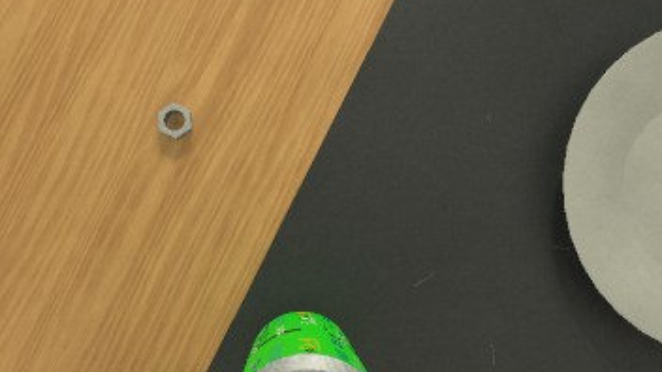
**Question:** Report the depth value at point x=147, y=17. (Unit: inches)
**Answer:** Estimated at 13.1in.

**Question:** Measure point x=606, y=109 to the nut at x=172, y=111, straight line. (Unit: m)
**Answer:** Around 0.222m.

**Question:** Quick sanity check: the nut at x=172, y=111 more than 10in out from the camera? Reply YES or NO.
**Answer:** YES

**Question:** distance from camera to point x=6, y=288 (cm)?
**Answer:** The camera is 31.4cm from point x=6, y=288.

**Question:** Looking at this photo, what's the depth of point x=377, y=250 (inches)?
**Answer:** Approximately 12.9in.

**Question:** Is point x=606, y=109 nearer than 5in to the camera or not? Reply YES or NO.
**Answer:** NO

